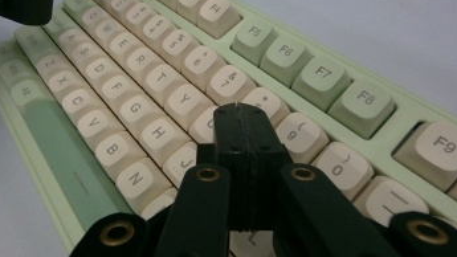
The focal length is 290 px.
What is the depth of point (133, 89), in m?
0.142
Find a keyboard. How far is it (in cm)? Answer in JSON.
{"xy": [111, 80], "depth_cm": 14.7}
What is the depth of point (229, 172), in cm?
7.3
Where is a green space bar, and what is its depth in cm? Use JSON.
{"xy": [96, 200], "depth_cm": 11.4}
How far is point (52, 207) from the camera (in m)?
0.123
